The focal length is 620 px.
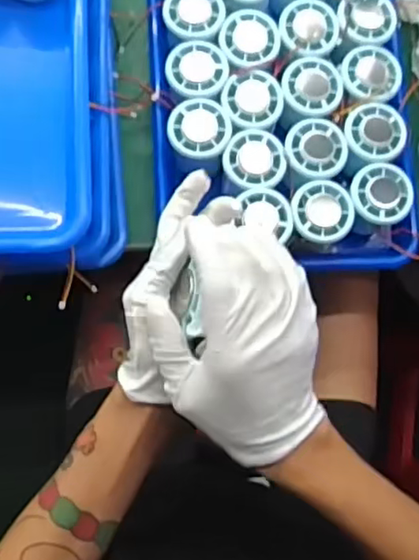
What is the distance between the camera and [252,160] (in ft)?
1.816

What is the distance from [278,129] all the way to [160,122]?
111mm

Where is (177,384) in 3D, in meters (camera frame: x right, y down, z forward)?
(-0.019, 0.062, 0.365)

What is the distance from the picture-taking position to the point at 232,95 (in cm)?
56.6

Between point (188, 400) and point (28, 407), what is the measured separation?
24.95 inches

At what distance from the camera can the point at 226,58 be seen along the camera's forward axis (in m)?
0.571

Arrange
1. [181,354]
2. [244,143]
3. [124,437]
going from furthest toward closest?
1. [244,143]
2. [124,437]
3. [181,354]

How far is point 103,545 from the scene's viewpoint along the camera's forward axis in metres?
0.429

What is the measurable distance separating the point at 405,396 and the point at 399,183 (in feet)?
2.366

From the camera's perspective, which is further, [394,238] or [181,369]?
[394,238]

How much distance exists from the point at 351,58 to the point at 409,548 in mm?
426

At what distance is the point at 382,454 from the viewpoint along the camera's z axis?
1210mm

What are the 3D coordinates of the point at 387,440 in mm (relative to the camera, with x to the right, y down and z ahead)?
(354, 319, 1207)

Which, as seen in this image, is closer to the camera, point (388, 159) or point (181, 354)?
point (181, 354)

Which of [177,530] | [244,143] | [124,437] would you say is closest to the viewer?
[124,437]

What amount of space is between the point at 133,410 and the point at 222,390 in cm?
7.8

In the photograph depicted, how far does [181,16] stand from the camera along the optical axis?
0.573 meters

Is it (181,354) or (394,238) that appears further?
(394,238)

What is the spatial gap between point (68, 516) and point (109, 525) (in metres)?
0.033

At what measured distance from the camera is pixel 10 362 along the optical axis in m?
0.928

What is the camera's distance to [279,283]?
1.188 feet

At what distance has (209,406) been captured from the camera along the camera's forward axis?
1.189 feet

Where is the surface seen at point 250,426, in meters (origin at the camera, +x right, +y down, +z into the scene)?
(0.025, 0.087, 0.364)
